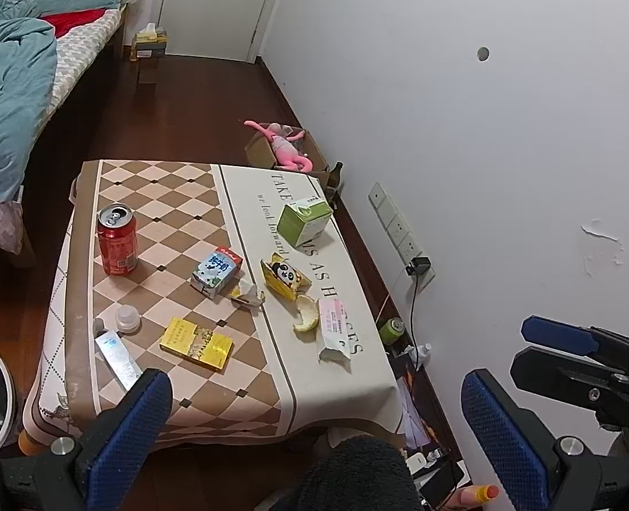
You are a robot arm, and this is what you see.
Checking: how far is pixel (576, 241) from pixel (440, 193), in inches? 18.1 in
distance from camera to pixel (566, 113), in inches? 24.5 in
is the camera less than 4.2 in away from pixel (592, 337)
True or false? False
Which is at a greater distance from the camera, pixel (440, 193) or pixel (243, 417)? Pixel (440, 193)
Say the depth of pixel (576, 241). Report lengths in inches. 25.1 in
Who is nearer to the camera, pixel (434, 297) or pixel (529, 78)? Pixel (529, 78)
